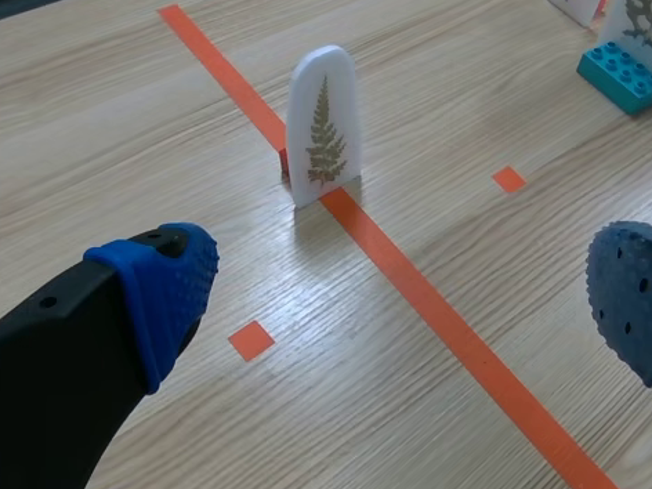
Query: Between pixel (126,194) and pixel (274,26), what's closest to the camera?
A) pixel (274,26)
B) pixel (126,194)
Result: B
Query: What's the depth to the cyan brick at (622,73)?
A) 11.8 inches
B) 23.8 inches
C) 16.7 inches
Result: C
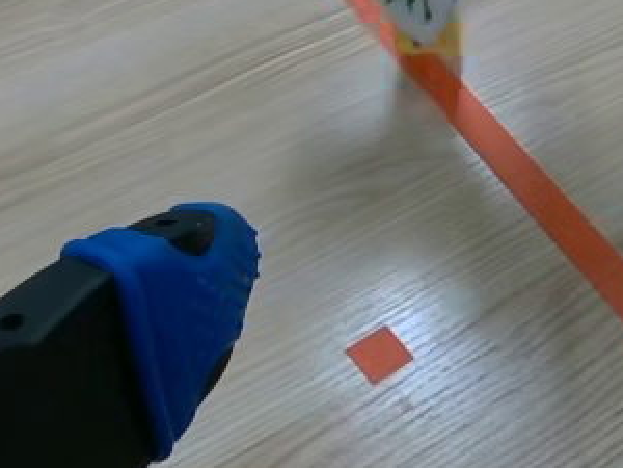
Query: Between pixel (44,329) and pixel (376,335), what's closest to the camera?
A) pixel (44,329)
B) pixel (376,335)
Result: A
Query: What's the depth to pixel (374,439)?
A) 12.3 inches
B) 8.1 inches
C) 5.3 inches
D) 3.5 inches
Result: A
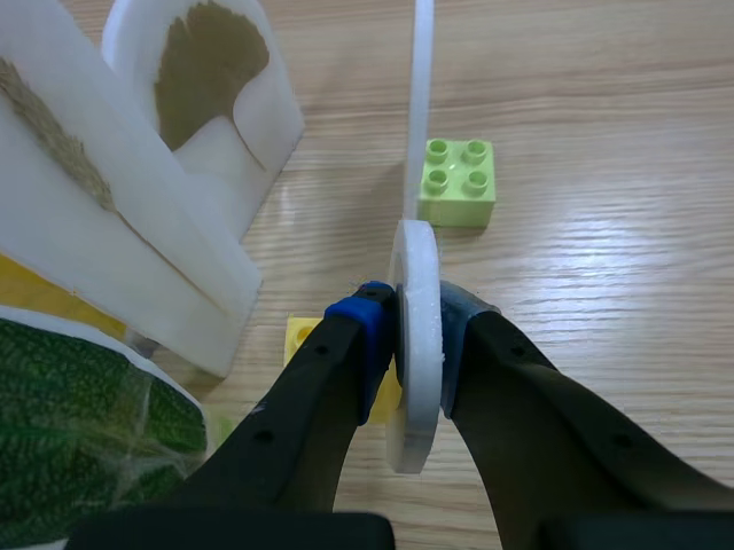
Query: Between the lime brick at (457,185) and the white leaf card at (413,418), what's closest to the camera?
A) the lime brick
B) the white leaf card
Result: B
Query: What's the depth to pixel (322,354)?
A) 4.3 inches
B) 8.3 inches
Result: A
